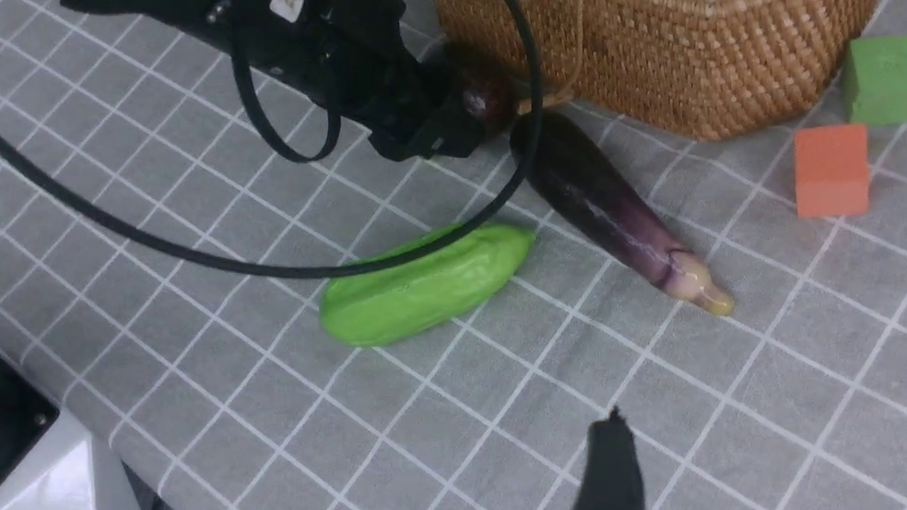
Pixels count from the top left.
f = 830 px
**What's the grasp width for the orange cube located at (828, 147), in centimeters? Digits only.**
3.6

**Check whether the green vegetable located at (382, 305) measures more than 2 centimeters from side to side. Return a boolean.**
true

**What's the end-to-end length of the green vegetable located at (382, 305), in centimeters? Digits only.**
12.1

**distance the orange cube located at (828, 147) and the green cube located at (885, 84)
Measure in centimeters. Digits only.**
5.1

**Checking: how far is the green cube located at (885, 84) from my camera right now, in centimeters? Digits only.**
45.1

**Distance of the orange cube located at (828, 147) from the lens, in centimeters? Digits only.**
43.9

